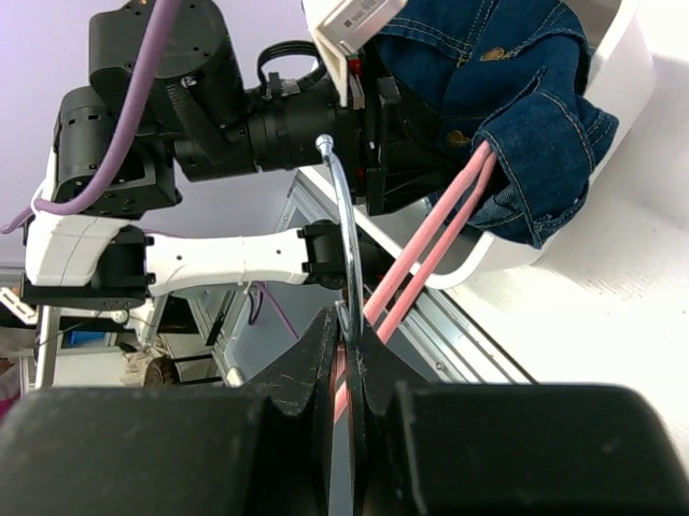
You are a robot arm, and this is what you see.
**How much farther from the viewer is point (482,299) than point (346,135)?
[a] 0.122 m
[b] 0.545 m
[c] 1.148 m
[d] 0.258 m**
d

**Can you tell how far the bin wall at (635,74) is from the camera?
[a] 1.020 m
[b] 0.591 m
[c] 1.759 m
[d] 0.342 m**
d

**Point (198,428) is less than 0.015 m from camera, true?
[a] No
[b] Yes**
a

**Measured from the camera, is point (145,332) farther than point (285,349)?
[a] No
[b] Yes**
b

